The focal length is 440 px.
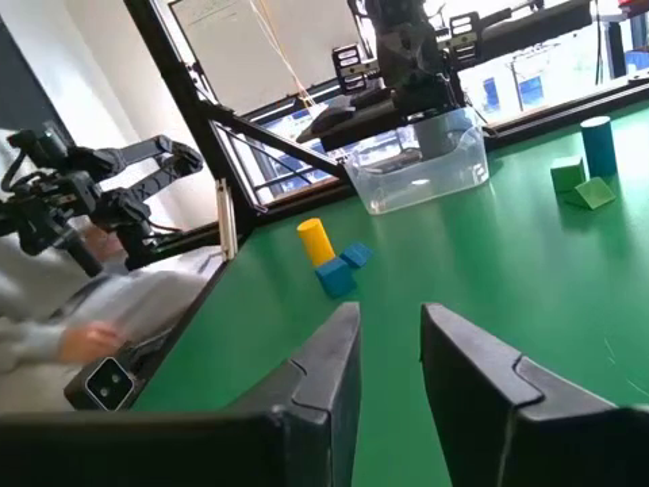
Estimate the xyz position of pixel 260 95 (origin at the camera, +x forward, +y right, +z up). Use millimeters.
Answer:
(3286, -463, 1084)

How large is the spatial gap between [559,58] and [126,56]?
2845 mm

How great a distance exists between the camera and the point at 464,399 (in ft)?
0.241

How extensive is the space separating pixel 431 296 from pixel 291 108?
10.014 feet

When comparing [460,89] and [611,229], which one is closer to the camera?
[611,229]

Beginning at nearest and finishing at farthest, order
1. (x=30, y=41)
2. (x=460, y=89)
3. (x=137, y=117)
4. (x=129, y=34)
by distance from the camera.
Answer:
(x=460, y=89), (x=30, y=41), (x=129, y=34), (x=137, y=117)

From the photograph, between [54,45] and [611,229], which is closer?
[611,229]

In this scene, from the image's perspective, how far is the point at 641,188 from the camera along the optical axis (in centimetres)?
43.7

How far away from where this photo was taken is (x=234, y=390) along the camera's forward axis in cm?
40.9

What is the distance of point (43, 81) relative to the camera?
2.543 metres

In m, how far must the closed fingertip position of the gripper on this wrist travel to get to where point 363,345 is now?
0.292

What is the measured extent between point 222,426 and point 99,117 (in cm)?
333.0

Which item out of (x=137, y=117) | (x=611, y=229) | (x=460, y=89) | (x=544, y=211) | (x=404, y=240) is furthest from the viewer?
(x=137, y=117)

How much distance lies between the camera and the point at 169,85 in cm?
73.6

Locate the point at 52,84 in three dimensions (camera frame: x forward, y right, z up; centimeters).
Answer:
(259.4, -153.2, 89.6)

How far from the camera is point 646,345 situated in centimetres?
27.1

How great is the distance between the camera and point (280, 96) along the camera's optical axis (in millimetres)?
3265

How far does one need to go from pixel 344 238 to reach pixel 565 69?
300.7 cm

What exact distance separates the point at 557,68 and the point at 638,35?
21.31 inches

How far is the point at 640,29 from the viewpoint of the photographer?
2.763 meters

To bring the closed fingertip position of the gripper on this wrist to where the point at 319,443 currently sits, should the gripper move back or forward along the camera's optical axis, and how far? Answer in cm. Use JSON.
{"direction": "back", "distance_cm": 5.5}

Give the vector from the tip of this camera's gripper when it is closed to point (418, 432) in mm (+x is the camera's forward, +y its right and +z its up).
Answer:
(177, 44, -104)

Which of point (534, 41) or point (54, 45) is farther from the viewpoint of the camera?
point (54, 45)

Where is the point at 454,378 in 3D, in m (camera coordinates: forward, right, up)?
(0.078, 0.024, -0.024)

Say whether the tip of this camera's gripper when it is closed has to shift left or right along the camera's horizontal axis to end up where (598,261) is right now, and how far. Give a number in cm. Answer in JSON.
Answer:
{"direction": "right", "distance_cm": 21.7}

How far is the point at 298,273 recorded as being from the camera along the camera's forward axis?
0.584 meters

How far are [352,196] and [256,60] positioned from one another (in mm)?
2748
